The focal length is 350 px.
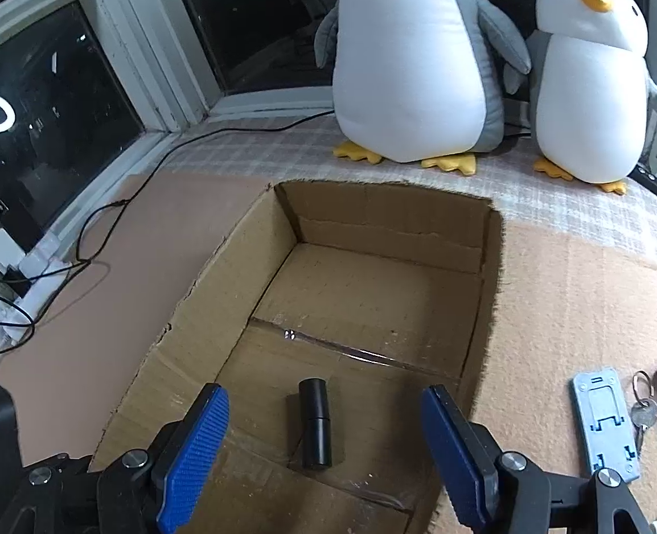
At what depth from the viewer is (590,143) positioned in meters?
0.237

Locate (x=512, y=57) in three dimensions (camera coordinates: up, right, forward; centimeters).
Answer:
(19.4, 16.5, 24.5)

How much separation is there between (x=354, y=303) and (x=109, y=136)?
0.543 metres

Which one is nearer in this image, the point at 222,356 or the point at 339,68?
the point at 222,356

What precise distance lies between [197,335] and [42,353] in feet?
0.868

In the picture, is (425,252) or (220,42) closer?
(425,252)

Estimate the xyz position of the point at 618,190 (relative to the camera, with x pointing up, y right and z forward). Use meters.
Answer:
(0.087, 0.297, 0.265)

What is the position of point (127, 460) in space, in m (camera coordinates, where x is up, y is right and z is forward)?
(-0.046, -0.049, 0.066)

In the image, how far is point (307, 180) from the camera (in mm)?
251

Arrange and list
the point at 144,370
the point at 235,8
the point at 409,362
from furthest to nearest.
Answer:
the point at 235,8 > the point at 409,362 > the point at 144,370

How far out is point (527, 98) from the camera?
1.117 ft

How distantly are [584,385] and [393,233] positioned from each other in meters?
0.169

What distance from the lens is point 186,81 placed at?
511 mm

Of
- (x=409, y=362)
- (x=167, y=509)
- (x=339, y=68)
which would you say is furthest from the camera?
(x=339, y=68)

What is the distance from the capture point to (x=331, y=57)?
13.13 inches

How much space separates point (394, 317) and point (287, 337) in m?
0.075

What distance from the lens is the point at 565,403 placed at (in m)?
0.168

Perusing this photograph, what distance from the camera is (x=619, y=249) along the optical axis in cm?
22.5

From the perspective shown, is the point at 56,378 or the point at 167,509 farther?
the point at 56,378

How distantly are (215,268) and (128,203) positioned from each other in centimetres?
32.6

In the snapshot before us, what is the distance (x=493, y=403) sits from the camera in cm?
18.2

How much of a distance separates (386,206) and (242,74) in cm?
45.3

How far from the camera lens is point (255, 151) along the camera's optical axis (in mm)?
441
